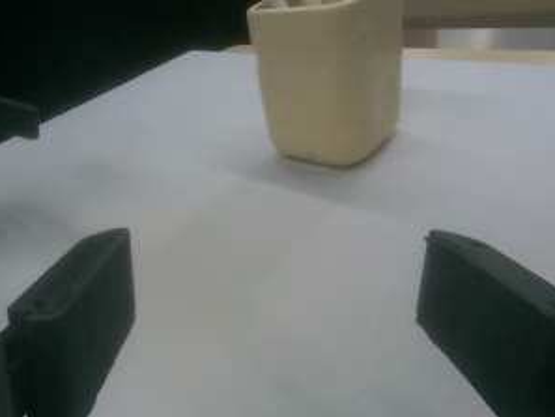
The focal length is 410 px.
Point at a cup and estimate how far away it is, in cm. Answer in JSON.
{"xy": [326, 42], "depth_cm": 23.9}
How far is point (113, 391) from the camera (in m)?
0.192
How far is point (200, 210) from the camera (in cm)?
29.5
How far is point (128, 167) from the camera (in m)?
0.377
